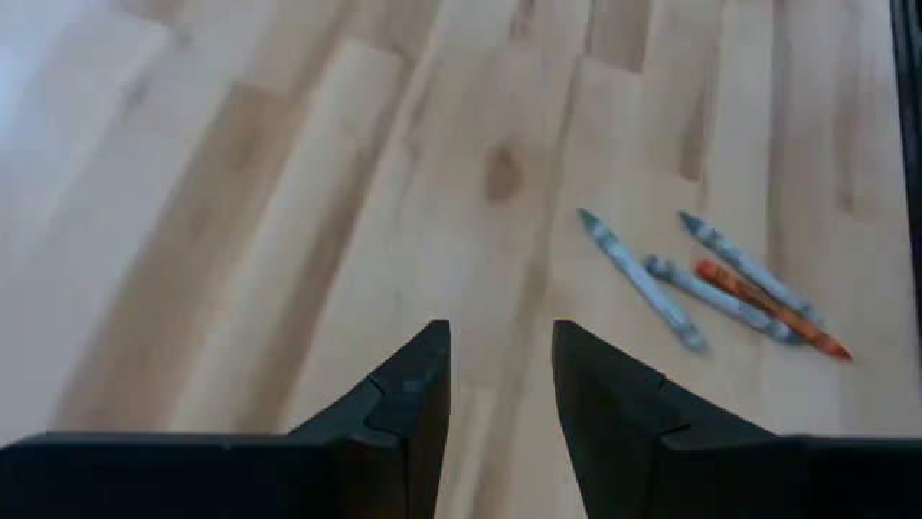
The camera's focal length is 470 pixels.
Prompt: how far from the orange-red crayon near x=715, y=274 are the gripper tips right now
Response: 186 mm

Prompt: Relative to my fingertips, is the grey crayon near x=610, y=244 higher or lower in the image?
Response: higher

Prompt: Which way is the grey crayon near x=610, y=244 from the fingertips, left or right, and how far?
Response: right 66 mm

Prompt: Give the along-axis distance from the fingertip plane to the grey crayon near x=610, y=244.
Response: 139 mm

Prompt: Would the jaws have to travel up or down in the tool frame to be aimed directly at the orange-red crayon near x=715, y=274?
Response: down

